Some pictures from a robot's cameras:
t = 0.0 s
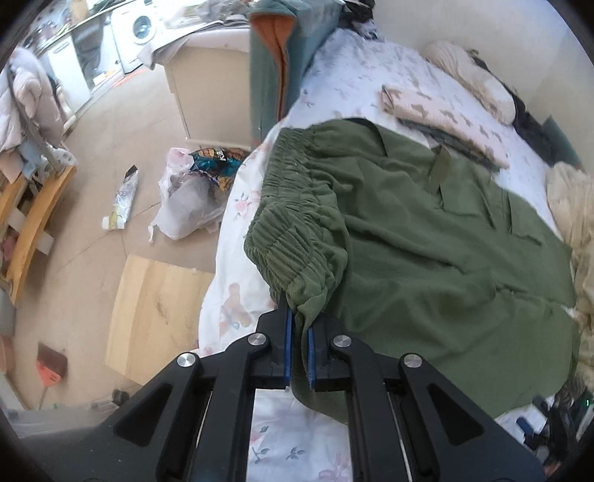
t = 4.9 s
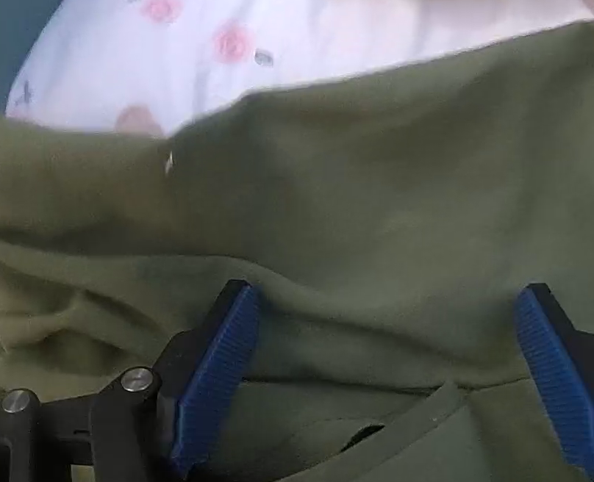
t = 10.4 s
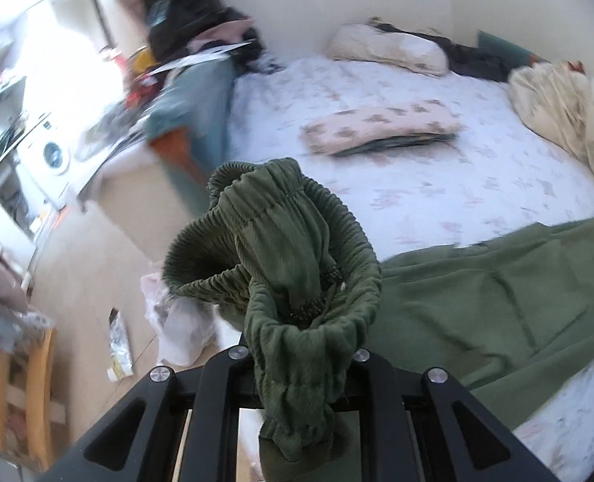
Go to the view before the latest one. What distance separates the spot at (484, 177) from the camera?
11.2 centimeters

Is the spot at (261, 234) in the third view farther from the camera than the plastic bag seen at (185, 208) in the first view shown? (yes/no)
no

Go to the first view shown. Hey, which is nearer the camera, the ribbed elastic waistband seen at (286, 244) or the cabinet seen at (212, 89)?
the ribbed elastic waistband

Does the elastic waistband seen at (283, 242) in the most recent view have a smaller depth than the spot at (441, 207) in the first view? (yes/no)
yes

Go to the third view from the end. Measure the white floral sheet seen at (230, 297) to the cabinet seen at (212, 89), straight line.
59.4 centimeters

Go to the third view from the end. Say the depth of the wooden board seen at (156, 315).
49.9 centimeters

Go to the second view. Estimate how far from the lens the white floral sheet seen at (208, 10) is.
19.0 centimeters

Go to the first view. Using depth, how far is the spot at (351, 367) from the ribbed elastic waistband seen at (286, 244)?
8.7 centimeters

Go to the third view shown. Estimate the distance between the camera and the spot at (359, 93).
70.8 centimeters

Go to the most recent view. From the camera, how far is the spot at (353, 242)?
10.0 centimeters

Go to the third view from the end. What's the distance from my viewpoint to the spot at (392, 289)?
20.9 centimeters

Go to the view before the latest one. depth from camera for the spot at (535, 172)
10.9 centimeters

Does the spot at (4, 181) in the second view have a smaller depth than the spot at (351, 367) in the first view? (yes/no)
no

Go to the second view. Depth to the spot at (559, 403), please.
7.3 centimeters

